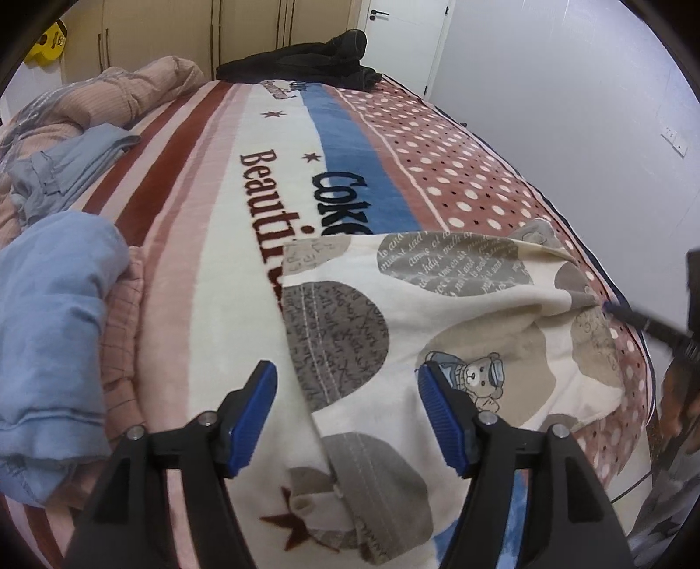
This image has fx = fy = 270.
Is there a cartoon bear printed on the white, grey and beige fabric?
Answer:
Yes, there is.
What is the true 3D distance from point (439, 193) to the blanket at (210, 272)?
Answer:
~0.279 m
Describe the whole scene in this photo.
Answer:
A bed with a striped and polka-dotted cover fills most of the view, with a patterned piece of fabric lying on it and bundles of cloth along the left side. Dark gripper jaws with blue pads are in the foreground, and another dark tool reaches in from the right. Cream cabinets, a white door and a pale wall are in the background.
